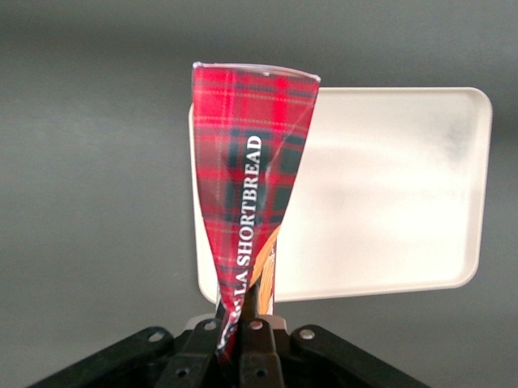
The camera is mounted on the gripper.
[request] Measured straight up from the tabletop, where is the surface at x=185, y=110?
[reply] About 0.0 cm.
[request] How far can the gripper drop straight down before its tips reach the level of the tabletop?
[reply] About 23.1 cm.
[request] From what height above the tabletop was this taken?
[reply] About 38.4 cm.
